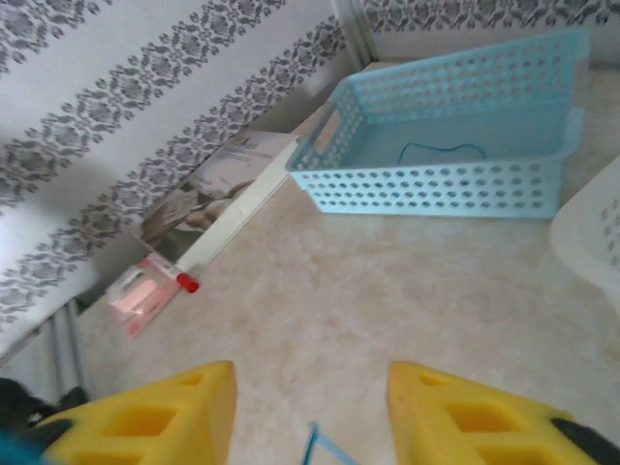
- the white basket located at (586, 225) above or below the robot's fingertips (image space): above
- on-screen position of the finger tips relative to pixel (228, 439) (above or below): above
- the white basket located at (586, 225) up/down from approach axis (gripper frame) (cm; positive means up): -2.3
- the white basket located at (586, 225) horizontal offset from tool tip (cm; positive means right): +17.1
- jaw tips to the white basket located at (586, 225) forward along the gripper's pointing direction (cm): 14.4
